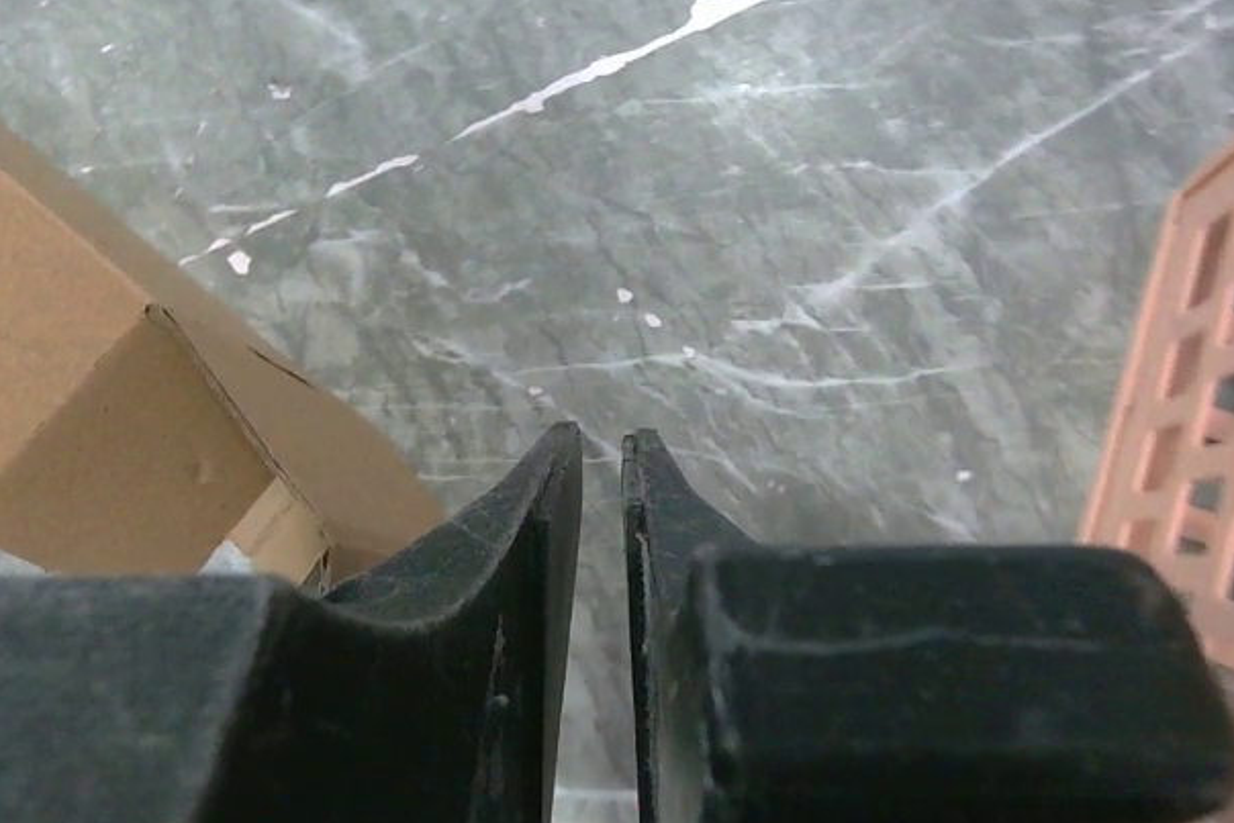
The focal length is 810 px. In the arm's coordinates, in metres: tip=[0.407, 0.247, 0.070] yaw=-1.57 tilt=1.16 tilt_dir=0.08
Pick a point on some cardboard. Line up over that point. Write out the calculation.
Cardboard: pixel (141, 436)
Going straight down, the gripper lands at: (662, 475)
Gap right in the image ≈ -0.083 m
Gap up in the image ≈ -0.001 m
Image right, in the arm's axes = (cos(yaw), sin(yaw)) = (cos(-1.57), sin(-1.57)) = (0.001, -1.000)
Image up, in the arm's axes = (-sin(yaw), cos(yaw)) = (1.000, 0.001)
Move = gap right × image right + gap up × image up = -0.083 × (0.001, -1.000) + (-0.001) × (1.000, 0.001) = (-0.001, 0.083) m
New position = tip + move = (0.407, 0.247) + (-0.001, 0.083) = (0.406, 0.330) m
Length of the move = √((-0.001)² + 0.083²) = 0.083 m
Lined up to begin with (within 0.02 m)? 0.083 ≥ 0.02, so no
